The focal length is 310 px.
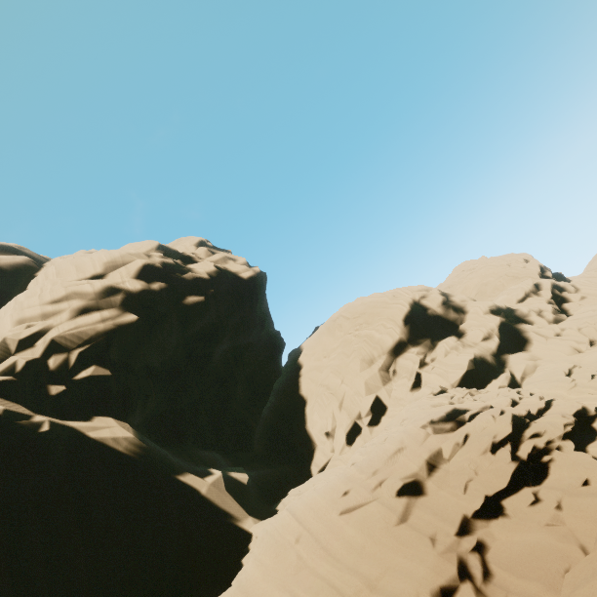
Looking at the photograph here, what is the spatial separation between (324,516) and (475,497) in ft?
16.8

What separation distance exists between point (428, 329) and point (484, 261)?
3346 centimetres

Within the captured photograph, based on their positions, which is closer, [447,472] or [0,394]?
[447,472]

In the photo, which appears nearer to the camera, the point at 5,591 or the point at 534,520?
the point at 534,520

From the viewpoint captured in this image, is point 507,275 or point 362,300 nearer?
point 362,300

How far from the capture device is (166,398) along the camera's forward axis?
74.2 ft

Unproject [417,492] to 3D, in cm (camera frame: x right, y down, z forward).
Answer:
(423, 689, 1122)

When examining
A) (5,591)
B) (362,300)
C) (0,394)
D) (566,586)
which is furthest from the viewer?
(362,300)

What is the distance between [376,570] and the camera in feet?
28.7

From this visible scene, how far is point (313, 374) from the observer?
2470 cm

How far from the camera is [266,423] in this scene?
948 inches

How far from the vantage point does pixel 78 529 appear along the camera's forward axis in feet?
43.1

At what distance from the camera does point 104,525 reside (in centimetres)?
1344

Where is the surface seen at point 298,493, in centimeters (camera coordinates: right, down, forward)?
(1, 1018, 1640)

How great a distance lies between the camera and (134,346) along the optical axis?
22.7 meters

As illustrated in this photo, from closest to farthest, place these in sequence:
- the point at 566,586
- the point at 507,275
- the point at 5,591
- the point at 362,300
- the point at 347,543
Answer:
1. the point at 566,586
2. the point at 347,543
3. the point at 5,591
4. the point at 362,300
5. the point at 507,275

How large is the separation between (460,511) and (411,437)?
3051 millimetres

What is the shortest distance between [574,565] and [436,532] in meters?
3.29

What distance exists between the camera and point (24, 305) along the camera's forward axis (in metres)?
22.1

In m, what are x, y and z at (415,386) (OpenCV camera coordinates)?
(7.28, 5.55, 19.72)

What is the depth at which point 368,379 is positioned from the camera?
67.3 feet

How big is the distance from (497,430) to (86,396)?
21.0 meters

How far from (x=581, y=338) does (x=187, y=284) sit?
33850mm
